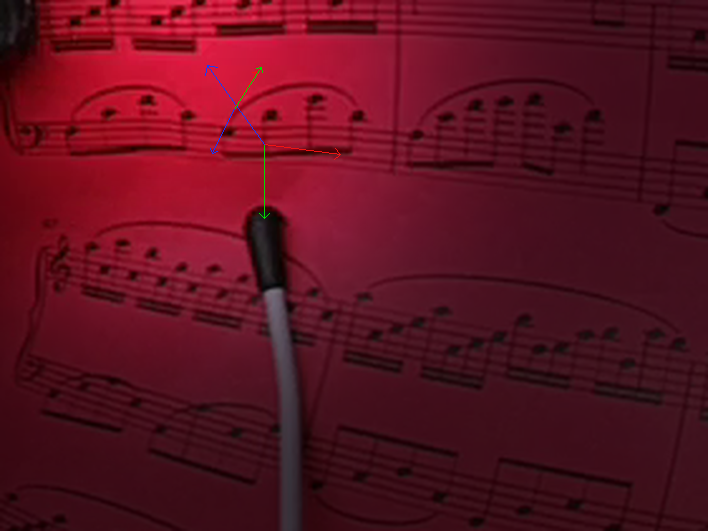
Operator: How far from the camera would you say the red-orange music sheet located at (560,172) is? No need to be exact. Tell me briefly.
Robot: About 4 in from the camera.
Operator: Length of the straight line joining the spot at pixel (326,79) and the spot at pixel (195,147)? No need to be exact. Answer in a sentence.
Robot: They're about 1 in apart.
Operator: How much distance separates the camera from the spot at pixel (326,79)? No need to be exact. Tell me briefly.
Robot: Maybe 4 in.
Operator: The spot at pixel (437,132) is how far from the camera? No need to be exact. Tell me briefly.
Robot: 4 in or so.
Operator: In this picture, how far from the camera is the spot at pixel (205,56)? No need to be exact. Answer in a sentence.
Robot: That's 4 in.
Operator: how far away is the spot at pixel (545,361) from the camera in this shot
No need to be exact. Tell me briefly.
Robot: Estimated at 4 in.
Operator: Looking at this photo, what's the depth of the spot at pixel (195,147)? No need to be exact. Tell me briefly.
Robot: Close to 5 in.
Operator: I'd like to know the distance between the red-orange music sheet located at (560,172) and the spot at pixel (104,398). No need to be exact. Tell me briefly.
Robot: Around 3 in.
